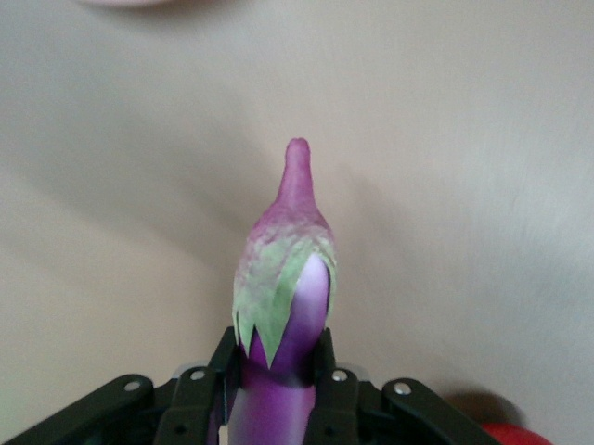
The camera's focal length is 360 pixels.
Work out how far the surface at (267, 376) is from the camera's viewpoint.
Roughly 134 mm from the viewpoint.

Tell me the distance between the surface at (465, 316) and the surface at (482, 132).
roughly 112 mm

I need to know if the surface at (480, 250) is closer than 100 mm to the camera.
No

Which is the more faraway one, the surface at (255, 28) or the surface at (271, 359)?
The surface at (255, 28), I'd say.

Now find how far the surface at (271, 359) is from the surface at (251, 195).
The distance is about 110 mm.

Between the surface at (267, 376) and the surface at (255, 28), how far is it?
It's about 171 mm.

